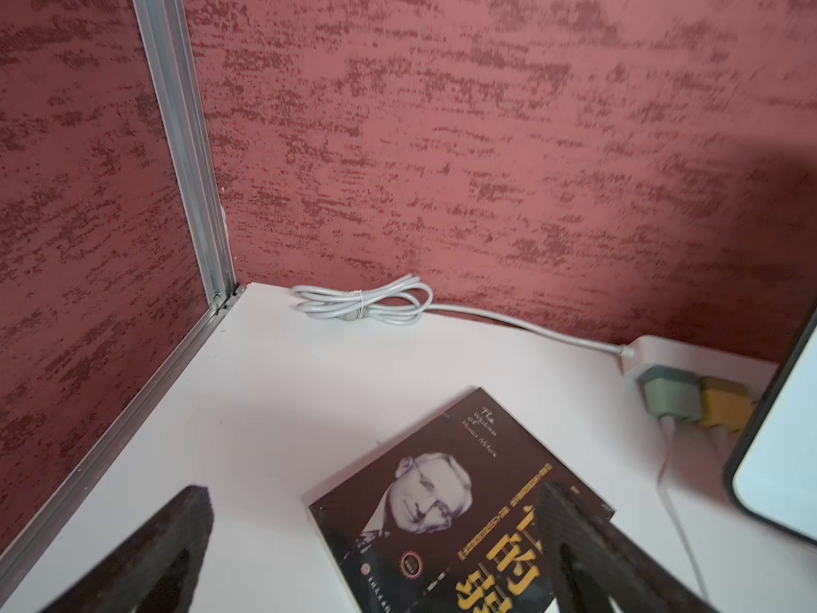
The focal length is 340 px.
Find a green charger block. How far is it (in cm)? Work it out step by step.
Pixel: (671, 390)
Opposite edges: (670, 368), (670, 415)
Size in the image = 415 − 368 = 47 px
True size ≈ 4.8 cm
Distance = focal length × true size ÷ size in the image = 340 × 4.8 ÷ 47 = 34.7 cm
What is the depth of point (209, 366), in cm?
38.5
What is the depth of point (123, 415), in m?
0.380
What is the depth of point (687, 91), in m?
0.314
